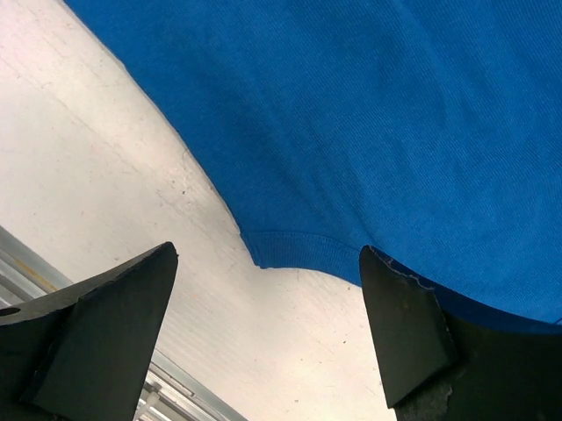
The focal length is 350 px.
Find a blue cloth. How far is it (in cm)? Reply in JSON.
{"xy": [391, 124], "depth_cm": 20.3}
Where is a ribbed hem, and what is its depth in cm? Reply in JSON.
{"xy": [301, 250], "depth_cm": 22.5}
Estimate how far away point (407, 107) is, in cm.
20.1
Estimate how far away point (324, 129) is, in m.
0.204
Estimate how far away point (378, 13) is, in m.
0.187
